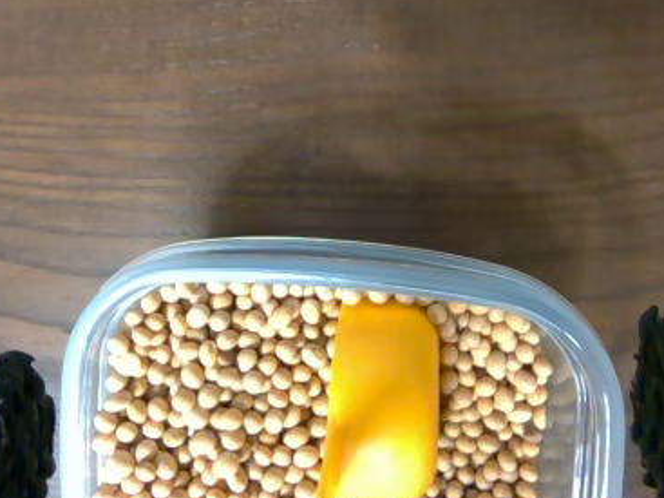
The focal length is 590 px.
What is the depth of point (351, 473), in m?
0.16
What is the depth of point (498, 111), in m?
0.22
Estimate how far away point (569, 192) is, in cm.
22.2
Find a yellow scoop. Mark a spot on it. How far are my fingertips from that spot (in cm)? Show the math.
Where the fingertips would meet: pixel (321, 397), depth ≈ 9.5 cm
Yellow scoop: pixel (377, 471), depth ≈ 16.1 cm
Ahead = object depth - fingertip depth = 16.1 - 9.5 = 6.6 cm
Right of the fingertips ≈ 1.5 cm
Down from the fingertips ≈ 4.5 cm
Distance = √(ahead² + right² + down²) = √(6.6² + 1.5² + 4.5²) = 8.1 cm
